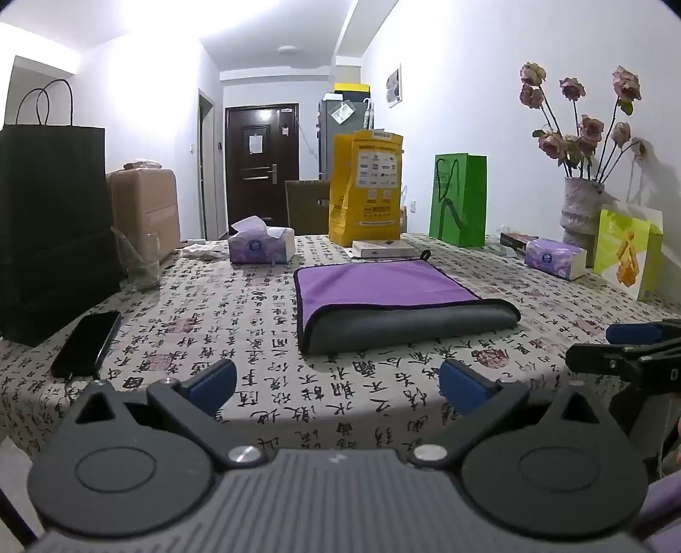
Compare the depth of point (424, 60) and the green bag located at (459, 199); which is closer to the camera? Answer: The green bag located at (459, 199)
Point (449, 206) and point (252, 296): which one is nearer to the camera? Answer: Point (252, 296)
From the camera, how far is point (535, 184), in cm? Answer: 99.1 cm
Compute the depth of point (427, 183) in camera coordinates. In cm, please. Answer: 197.0 cm
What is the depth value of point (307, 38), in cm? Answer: 300.1 cm
